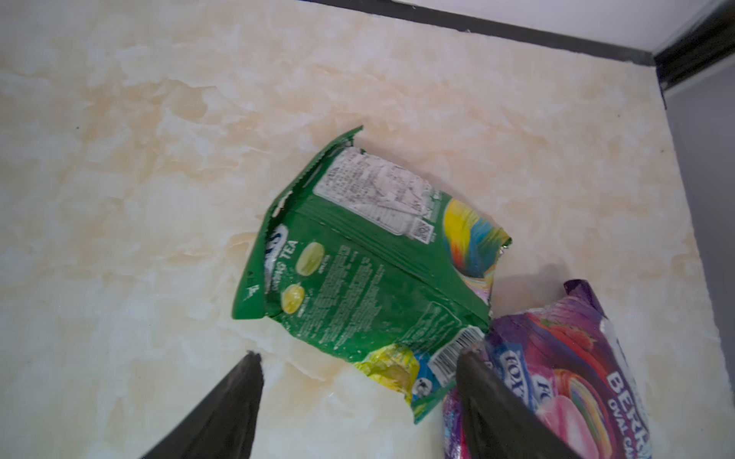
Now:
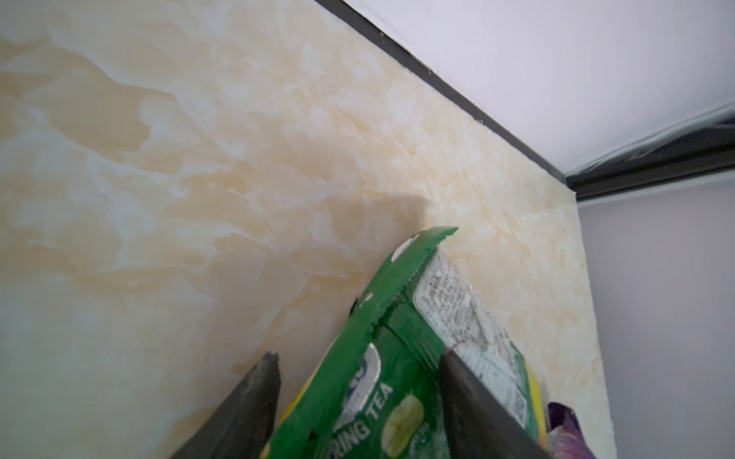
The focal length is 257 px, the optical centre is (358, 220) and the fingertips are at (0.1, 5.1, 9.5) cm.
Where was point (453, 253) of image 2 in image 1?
[428, 151]
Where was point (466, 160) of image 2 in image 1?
[447, 70]
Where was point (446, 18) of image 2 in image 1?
out of view
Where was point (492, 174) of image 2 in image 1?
[485, 76]
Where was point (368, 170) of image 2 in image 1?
[339, 99]
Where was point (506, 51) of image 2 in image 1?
out of view
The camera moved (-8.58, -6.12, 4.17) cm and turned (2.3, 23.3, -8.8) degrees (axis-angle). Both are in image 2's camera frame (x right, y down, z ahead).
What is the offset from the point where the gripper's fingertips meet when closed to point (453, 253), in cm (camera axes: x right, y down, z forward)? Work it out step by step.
Match in image 1: (428, 151)
Lens distortion: small
Without the rotation = (428, 151) rotated by (-2.3, -23.3, 8.8) degrees = (330, 167)
Parallax in x = 330 - 453 = -123 px
Pixels from centre = 330 - 358 = -28 px
Depth = (focal length * move right - pixels from centre * move ahead) / parallax = (257 * (-8.58) - (-28) * 4.17) / (-123) = (-2205.06 - (-116.76)) / (-123) = -2088.3 / (-123) = 17.0 cm
Right of the camera: about 6.3 cm
Down from the camera: about 2.0 cm
From the fingertips = (right, down, depth) - fingertips = (6.3, 2.0, 17.0) - (0.1, 5.1, 9.5) = (6.2, -3.1, 7.5) cm
Between the fingers? no
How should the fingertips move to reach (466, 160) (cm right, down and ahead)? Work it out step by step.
Match in image 1: (447, 70)
Lens distortion: small
Without the rotation = (447, 70) rotated by (-2.3, -23.3, 8.8) degrees = (358, 99)
Parallax in x = 358 - 466 = -108 px
Pixels from centre = 358 - 358 = 0 px
Depth = (focal length * move right - pixels from centre * move ahead) / parallax = (257 * (-8.58) - 0 * 4.17) / (-108) = (-2205.06 - 0) / (-108) = -2205.06 / (-108) = 20.4 cm
Right of the camera: about 8.6 cm
Down from the camera: about -4.5 cm
From the fingertips = (right, down, depth) - fingertips = (8.6, -4.5, 20.4) - (0.1, 5.1, 9.5) = (8.5, -9.6, 10.9) cm
Between the fingers? no
